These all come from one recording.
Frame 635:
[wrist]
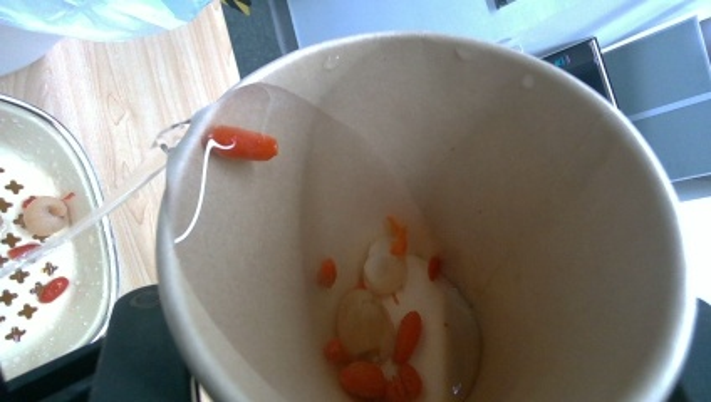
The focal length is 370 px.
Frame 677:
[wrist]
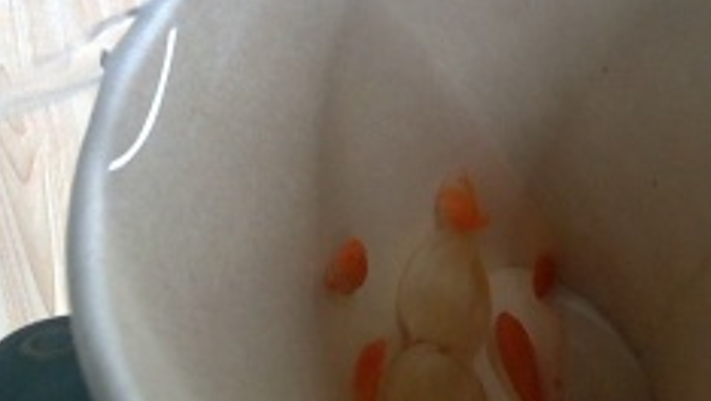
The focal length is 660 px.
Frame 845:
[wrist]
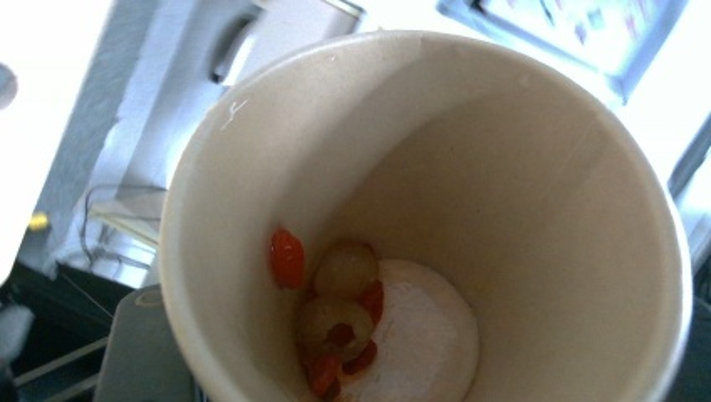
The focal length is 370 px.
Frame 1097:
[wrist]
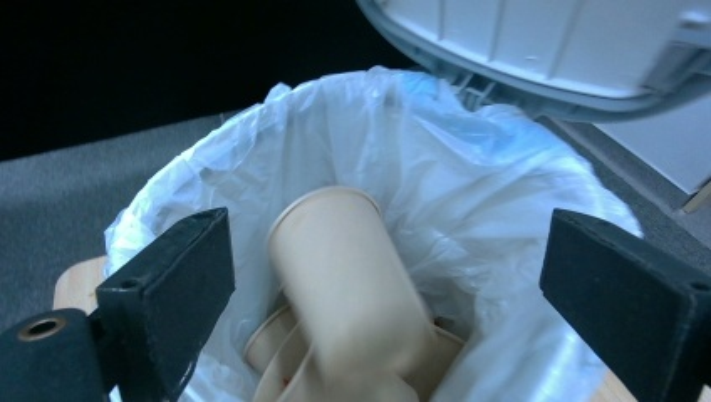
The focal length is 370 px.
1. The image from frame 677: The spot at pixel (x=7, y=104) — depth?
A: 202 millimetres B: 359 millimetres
B
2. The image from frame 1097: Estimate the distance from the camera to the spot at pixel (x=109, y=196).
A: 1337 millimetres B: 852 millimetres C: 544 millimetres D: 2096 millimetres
A
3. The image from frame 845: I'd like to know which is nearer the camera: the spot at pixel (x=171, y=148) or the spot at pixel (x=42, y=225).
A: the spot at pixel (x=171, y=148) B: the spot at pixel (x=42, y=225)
B
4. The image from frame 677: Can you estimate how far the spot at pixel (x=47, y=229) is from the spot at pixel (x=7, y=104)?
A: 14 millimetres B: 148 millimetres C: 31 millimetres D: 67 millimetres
D
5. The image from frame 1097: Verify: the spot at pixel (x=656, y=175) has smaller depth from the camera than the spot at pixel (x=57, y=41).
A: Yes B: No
B
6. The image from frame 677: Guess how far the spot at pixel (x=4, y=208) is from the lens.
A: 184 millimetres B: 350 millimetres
B
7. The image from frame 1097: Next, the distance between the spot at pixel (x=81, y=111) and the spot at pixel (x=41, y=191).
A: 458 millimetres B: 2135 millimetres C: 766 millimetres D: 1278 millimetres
C
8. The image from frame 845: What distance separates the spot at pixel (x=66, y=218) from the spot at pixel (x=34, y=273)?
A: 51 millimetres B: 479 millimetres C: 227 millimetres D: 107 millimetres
C
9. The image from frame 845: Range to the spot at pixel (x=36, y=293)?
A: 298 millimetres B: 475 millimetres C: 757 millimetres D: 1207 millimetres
D
